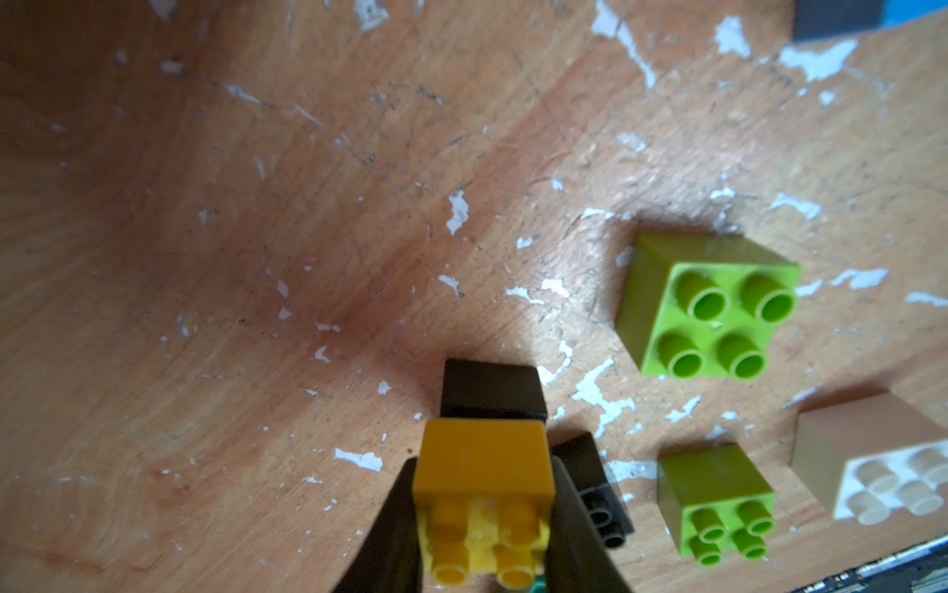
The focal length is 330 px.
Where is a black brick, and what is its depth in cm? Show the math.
Pixel: (490, 391)
Edges: (442, 388), (542, 392)
Apparent size = √((542 - 442)² + (392 - 388)²) = 100 px
Actual size ≈ 3.1 cm
Distance = focal length × actual size / apparent size = 330 × 3.1 / 100 = 10.2 cm
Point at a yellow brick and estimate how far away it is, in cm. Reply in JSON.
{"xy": [484, 462], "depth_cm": 7.7}
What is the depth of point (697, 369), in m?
0.086
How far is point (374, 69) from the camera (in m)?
0.075
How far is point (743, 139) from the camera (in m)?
0.084
